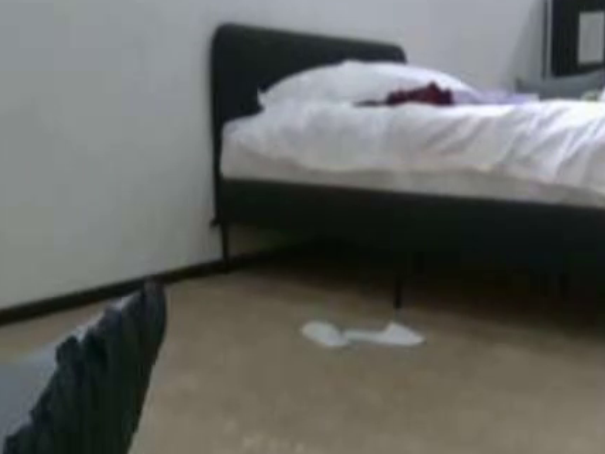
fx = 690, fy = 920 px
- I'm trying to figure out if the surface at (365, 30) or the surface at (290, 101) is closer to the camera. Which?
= surface at (290, 101)
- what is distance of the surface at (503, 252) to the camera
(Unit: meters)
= 2.21
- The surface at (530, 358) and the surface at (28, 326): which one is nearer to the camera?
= surface at (530, 358)
